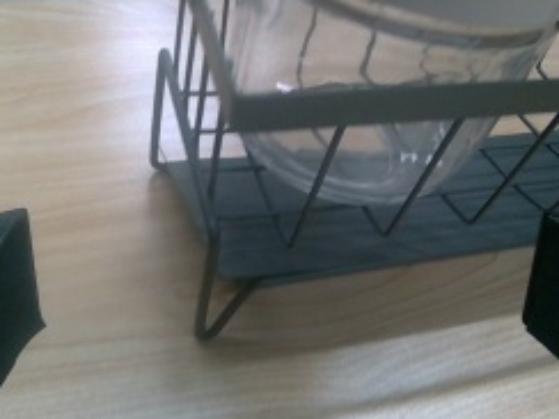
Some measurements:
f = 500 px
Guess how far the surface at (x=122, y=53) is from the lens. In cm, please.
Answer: 27.8 cm
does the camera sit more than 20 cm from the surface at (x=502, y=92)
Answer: No
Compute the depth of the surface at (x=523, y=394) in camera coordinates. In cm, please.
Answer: 17.3 cm
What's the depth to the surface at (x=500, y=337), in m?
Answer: 0.187 m
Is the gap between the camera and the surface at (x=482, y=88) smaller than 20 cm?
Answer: Yes
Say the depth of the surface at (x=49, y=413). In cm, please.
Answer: 13.9 cm
